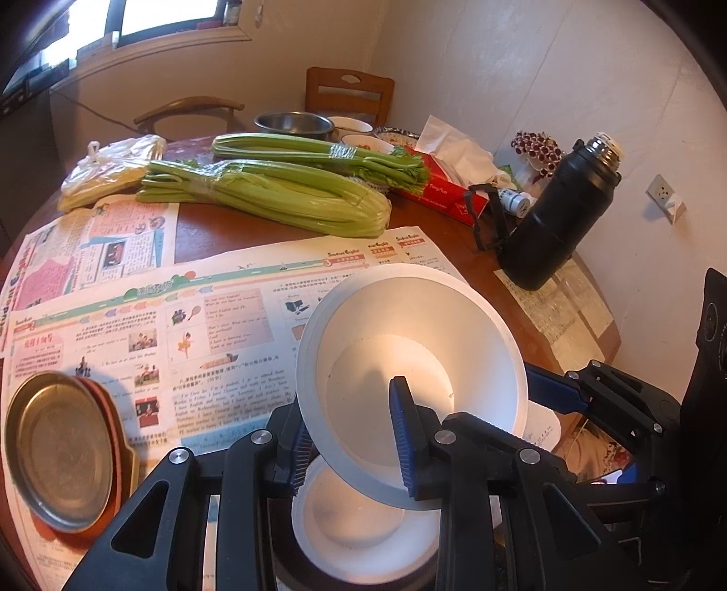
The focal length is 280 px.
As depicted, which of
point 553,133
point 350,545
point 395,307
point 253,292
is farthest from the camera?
point 553,133

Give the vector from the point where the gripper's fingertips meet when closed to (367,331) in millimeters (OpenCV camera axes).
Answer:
(5, -25, 16)

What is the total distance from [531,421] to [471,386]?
221 millimetres

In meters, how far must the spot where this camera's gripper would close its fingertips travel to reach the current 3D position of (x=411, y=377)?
0.035

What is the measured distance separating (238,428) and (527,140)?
820 mm

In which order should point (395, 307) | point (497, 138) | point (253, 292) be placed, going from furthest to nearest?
1. point (497, 138)
2. point (253, 292)
3. point (395, 307)

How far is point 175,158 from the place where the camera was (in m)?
0.420

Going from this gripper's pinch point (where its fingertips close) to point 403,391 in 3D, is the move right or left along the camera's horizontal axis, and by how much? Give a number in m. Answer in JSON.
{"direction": "right", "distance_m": 0.018}

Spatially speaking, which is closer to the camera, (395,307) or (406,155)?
(395,307)

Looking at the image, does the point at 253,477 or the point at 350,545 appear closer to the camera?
the point at 253,477

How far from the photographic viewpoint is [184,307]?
250mm

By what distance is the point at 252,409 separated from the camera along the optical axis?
214 mm

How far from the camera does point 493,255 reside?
1.485 feet

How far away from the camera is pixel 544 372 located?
0.392 feet

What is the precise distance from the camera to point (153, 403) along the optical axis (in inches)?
7.43

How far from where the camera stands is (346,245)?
0.364m

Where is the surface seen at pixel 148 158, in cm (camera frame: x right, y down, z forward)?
(-36.8, -26.7, 33.3)

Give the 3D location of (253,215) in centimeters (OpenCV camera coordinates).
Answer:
(-14.8, -13.4, 35.9)

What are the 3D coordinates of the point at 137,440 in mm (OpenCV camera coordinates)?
(-189, 110, 165)

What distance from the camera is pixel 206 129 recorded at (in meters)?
0.913

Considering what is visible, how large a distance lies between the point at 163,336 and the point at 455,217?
49.0 centimetres

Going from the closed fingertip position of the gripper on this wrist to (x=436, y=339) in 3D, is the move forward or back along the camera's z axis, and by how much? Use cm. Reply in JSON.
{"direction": "forward", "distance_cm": 2.3}

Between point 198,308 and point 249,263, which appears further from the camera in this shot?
point 249,263

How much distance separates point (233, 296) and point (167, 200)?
231 millimetres

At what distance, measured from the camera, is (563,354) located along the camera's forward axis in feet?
1.178

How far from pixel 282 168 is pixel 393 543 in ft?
1.414

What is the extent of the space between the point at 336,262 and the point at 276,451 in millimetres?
284
